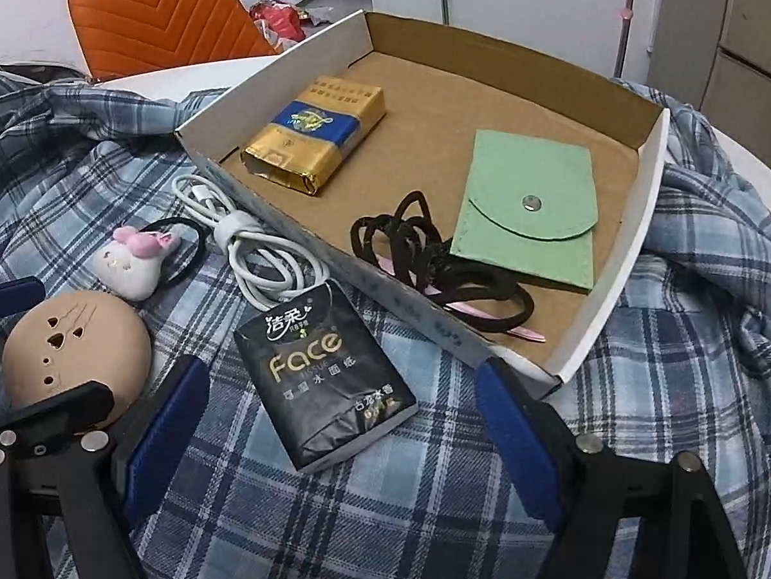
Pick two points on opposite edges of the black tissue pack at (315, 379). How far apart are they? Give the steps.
Real size: about 4.7 cm
Edge pixels: (264, 407), (379, 346)
Apparent size = sqrt((379 - 264)^2 + (407 - 346)^2) = 130 px
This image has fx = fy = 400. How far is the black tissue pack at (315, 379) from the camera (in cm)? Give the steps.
Distance = focal length * real size / apparent size = 400 * 4.7 / 130 = 14.5 cm
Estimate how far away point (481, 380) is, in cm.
10.7
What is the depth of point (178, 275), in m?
0.200
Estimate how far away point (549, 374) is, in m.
0.105
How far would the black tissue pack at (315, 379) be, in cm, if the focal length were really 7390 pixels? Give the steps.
Distance = focal length * real size / apparent size = 7390 * 4.7 / 130 = 267.2 cm
